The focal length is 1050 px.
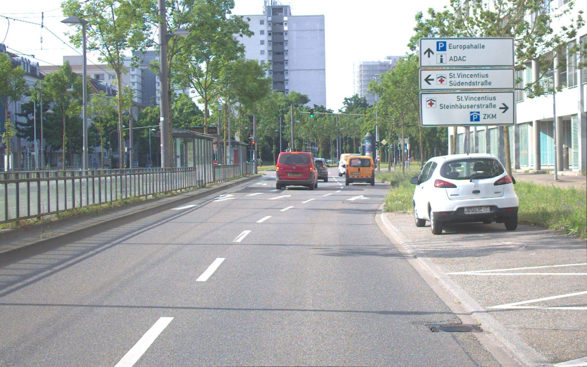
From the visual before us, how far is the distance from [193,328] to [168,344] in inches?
32.0

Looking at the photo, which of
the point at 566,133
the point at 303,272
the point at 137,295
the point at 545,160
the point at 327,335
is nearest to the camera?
the point at 327,335

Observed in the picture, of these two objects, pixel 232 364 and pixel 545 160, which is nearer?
pixel 232 364

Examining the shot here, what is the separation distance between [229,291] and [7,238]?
6065mm

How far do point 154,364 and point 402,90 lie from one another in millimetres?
50320

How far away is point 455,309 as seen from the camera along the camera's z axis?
11003 millimetres

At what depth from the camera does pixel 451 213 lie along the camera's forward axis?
1986 cm

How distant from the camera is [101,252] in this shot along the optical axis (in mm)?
16792

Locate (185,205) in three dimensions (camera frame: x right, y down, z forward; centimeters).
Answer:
(-321, 78, 3160)

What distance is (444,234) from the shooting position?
20.1 metres

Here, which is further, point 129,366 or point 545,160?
point 545,160

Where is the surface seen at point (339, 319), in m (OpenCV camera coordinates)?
(0.47, 1.35, 10.18)

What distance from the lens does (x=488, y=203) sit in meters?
19.7

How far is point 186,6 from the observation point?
4401 centimetres

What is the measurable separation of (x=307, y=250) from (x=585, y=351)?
9.35 metres

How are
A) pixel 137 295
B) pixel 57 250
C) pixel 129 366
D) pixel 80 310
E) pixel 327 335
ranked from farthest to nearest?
1. pixel 57 250
2. pixel 137 295
3. pixel 80 310
4. pixel 327 335
5. pixel 129 366

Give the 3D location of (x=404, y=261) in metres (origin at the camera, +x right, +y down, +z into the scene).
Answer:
(1.68, 1.21, 15.67)

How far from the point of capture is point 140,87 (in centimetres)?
3252

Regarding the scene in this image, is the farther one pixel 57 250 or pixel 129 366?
pixel 57 250

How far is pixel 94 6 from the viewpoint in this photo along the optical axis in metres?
31.0

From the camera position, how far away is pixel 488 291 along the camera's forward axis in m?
12.1

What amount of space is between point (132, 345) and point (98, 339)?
439 millimetres

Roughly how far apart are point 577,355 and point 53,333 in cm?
444
